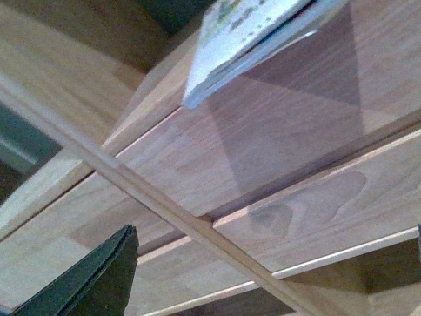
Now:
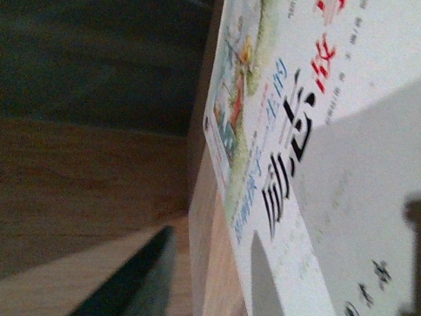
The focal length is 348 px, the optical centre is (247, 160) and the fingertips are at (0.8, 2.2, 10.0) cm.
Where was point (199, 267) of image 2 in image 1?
[141, 95]
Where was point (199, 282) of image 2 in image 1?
[137, 100]
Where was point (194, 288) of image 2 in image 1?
[129, 106]
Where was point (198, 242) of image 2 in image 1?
[148, 84]
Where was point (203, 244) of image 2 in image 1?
[154, 83]
